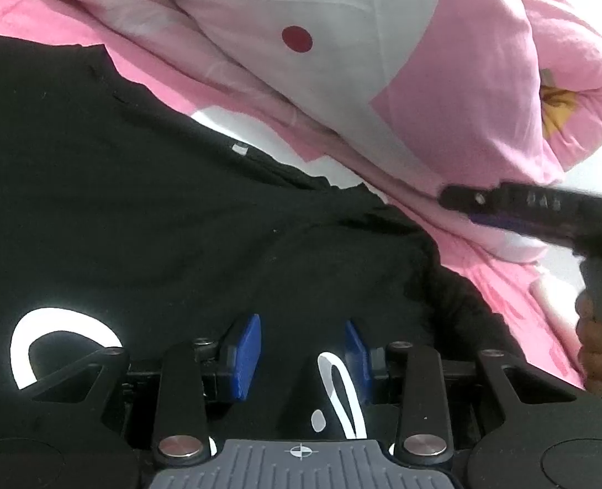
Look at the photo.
What's the front-to-back distance from the black shirt at (91, 209) to the spot at (464, 238), relative to the camera? Report lengths in meters. Answer in JSON.
Answer:
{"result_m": 0.295}
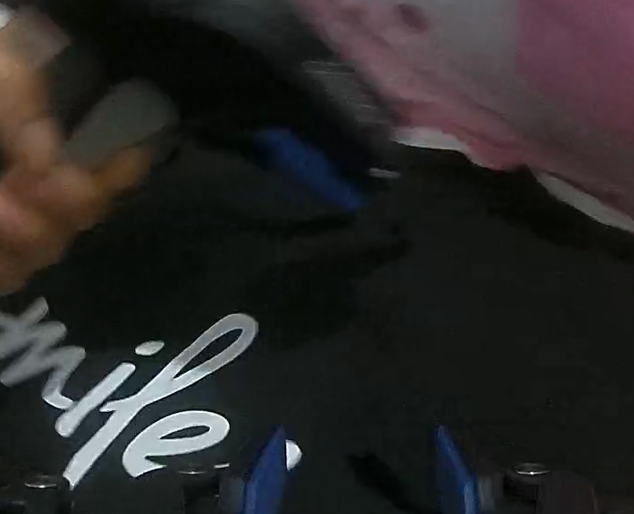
What's the front-to-back distance from the spot at (329, 132) to the spot at (108, 241), relative to the camera? Report lengths in meters. Answer in JSON.
Answer:
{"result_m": 0.103}
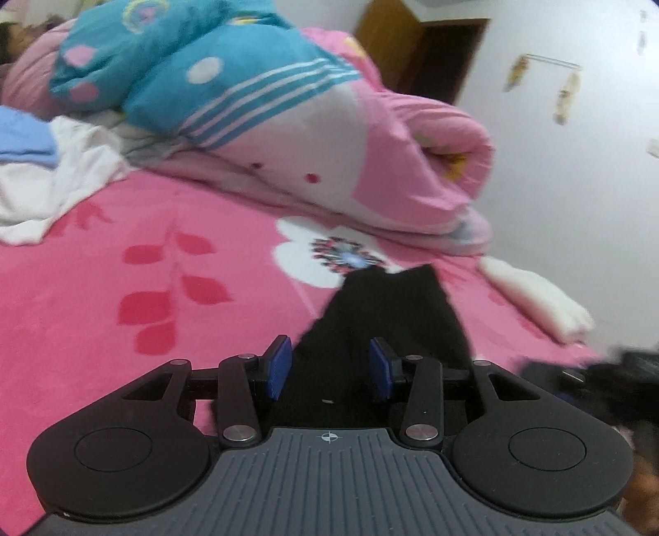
What's the front-to-back distance from the spot at (83, 345) to the pink bed at (103, 264), relative to the camera? Report lengths in meters. Answer in JSON.
Answer:
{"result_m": 0.074}
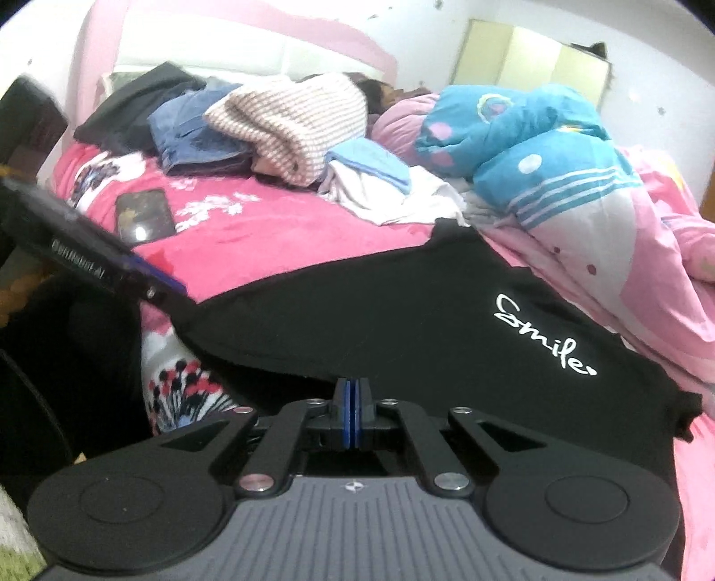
What's the front-to-back distance from the black T-shirt at (402, 322) to the spot at (530, 137), relative to the camera? Report lengths in meters. Answer in JSON.
Answer:
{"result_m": 0.315}
